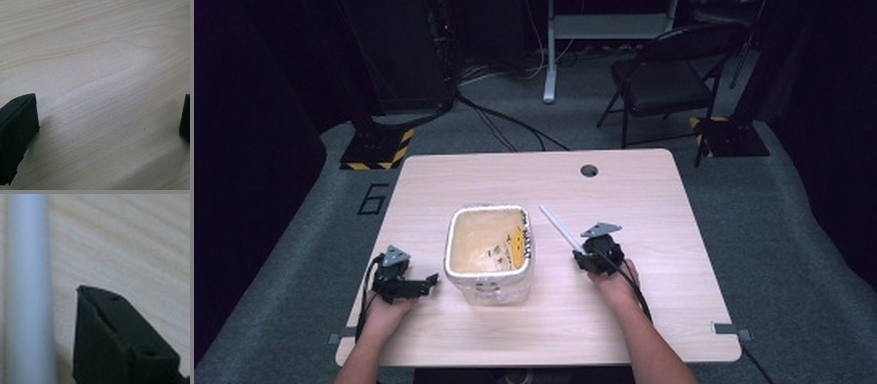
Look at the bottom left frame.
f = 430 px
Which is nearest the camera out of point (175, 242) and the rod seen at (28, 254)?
In the comparison between point (175, 242) and the rod seen at (28, 254), the closer to the camera is the rod seen at (28, 254).
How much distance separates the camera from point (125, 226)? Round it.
The camera is separated from point (125, 226) by 0.14m.
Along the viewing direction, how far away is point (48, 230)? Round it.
Seen from the camera, point (48, 230) lies at a depth of 0.13m.
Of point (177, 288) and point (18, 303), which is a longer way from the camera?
Between point (177, 288) and point (18, 303), the more distant from the lens is point (177, 288).
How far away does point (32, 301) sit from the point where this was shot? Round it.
The camera depth at point (32, 301) is 0.11m.
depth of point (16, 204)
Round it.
Seen from the camera, point (16, 204) lies at a depth of 0.13m.
